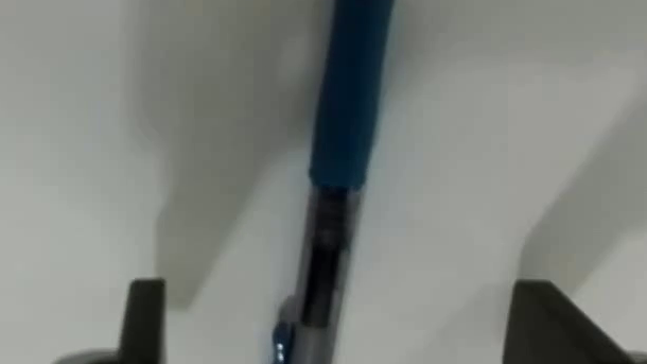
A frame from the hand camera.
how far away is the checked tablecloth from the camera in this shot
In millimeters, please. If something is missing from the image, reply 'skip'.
skip

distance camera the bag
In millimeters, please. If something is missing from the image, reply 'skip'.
skip

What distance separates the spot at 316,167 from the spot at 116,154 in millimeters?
40 mm

